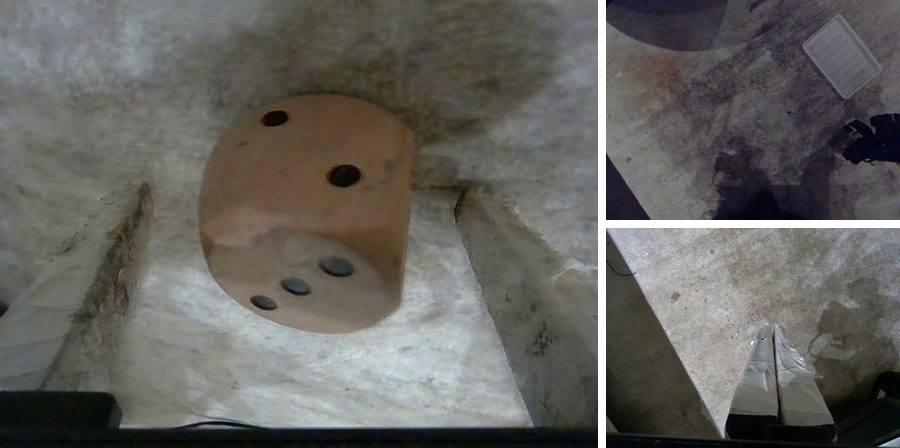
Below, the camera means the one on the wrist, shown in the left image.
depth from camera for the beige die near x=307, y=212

0.080 meters

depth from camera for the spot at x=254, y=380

0.296 meters

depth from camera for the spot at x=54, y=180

0.170 meters

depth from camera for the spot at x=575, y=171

0.114 meters

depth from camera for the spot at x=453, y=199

0.130 meters

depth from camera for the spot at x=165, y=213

0.169 meters

